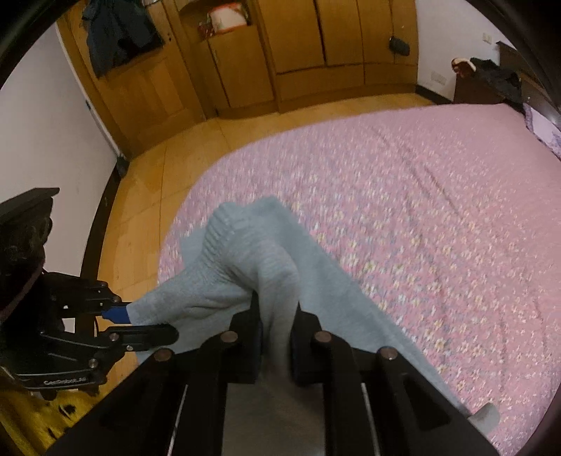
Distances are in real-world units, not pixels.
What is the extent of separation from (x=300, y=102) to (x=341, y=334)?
1.629 m

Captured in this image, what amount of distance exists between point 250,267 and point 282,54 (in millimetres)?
1526

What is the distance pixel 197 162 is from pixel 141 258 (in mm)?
685

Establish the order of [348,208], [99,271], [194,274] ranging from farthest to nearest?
[99,271]
[348,208]
[194,274]

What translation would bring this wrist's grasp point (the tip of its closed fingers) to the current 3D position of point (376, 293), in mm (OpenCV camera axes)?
(88, 10, 33)

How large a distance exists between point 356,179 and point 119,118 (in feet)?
6.483

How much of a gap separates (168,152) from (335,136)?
1.519m

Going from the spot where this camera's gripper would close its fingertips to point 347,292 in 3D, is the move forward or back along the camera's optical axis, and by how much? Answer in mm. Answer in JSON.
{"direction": "forward", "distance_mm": 35}

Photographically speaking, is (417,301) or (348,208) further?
(348,208)

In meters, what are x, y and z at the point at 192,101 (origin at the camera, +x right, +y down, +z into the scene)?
(-0.668, -1.151, 1.445)

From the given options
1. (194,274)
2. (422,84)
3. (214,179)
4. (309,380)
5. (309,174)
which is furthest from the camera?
(422,84)

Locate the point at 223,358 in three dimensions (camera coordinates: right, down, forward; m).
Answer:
(-0.017, 0.042, 0.065)

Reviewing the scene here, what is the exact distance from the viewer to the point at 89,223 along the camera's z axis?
939 mm

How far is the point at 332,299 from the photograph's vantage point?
165 millimetres

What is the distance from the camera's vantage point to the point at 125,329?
0.111 metres

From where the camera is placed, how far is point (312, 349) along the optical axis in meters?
0.071

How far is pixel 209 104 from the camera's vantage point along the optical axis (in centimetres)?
148.9

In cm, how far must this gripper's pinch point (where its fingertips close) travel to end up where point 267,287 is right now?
4.0

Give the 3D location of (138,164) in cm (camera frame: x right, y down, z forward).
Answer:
(-114.7, -63.4, 149.8)

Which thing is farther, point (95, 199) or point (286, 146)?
point (95, 199)

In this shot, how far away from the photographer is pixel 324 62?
43.52 inches

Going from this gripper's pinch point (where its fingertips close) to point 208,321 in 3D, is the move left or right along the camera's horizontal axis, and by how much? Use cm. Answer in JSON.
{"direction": "left", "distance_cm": 4.2}

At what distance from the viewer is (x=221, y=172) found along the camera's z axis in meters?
0.318

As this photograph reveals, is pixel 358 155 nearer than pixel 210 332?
No

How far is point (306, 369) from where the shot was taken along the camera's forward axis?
0.062 metres

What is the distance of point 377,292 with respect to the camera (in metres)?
0.163

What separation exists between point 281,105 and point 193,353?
5.342 ft
